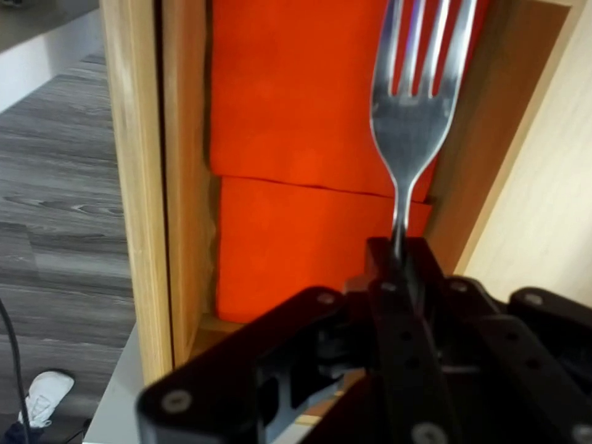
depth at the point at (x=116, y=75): 17 cm
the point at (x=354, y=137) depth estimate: 25 cm
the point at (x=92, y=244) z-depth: 127 cm
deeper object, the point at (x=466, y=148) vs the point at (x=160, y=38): The point at (x=466, y=148)
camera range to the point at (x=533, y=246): 30 cm
